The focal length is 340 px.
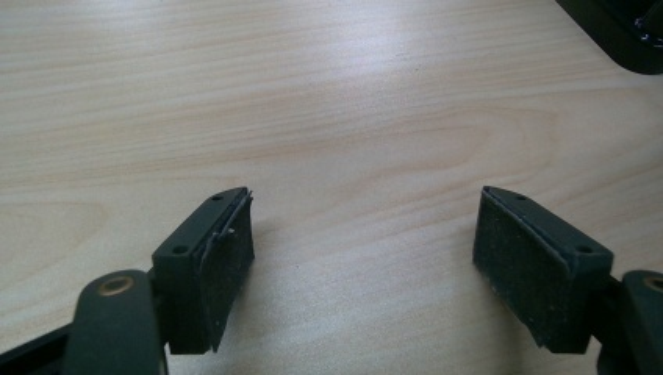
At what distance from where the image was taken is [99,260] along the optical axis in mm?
105

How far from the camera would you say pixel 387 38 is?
0.158 meters

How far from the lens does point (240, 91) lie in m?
0.141

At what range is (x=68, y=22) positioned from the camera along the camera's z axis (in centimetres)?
16.3

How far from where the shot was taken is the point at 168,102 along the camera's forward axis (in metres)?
0.138

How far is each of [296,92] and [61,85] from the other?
0.100m

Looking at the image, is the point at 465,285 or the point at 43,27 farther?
the point at 43,27

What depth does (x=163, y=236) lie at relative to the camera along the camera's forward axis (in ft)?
0.356

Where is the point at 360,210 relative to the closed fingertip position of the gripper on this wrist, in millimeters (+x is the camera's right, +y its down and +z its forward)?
(0, 0, 0)

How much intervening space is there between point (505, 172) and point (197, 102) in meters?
0.122

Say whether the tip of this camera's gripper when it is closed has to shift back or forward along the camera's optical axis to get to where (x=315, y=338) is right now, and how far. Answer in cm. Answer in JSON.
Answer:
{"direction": "back", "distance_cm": 2.0}

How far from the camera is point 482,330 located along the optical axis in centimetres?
9.5

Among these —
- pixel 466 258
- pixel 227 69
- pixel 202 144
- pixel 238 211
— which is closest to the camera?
pixel 238 211

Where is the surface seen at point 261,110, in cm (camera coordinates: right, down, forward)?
(-2.8, -3.1, 13.6)

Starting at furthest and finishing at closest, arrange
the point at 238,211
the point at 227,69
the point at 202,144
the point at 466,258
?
the point at 227,69 → the point at 202,144 → the point at 466,258 → the point at 238,211

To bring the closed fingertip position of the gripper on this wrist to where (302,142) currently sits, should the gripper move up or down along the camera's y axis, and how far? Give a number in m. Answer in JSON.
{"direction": "up", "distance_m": 0.024}

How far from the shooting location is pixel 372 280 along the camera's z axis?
102mm

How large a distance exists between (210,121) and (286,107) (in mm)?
30

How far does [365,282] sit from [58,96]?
0.474 feet

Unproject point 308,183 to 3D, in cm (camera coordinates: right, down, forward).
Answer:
(-0.8, -0.1, 11.9)

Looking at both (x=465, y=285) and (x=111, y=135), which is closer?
(x=465, y=285)

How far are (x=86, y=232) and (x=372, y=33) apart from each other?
0.141m

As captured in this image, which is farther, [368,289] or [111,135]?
[111,135]

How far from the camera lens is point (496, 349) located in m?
0.092

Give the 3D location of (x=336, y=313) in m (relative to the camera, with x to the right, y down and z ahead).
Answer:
(0.001, 0.036, 0.097)

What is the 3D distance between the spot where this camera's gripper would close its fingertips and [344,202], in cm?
0.6

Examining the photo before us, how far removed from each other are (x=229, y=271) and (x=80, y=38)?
0.154 meters
